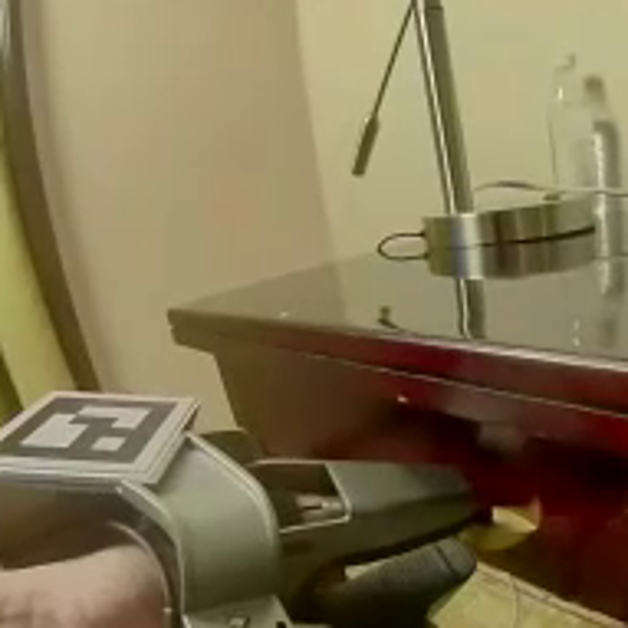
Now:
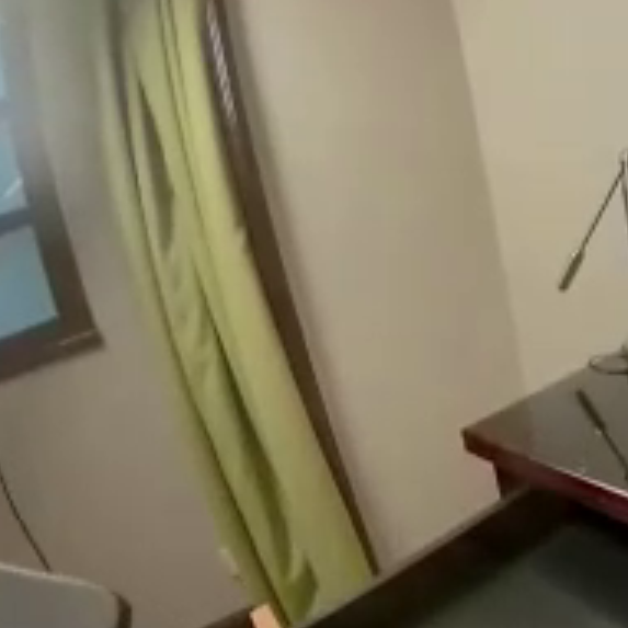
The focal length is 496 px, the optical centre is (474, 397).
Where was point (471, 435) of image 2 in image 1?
[183, 316]
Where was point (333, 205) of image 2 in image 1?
[114, 112]
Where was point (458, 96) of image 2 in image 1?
[279, 9]
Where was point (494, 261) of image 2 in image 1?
[313, 194]
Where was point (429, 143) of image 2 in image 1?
[238, 53]
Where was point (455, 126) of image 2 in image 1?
[272, 39]
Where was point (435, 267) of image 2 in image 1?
[238, 195]
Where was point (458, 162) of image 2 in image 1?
[273, 79]
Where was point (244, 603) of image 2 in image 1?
hidden
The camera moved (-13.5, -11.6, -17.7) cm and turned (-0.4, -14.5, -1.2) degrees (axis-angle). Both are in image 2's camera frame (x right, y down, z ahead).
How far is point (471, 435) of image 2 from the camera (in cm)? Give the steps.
Same point in image 1: (183, 316)
Lens distortion: too large to triangulate
Estimated depth ~ 59.1 cm
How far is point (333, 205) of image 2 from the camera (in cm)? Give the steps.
Same point in image 1: (114, 112)
Lens distortion: too large to triangulate
Estimated depth ~ 102.5 cm
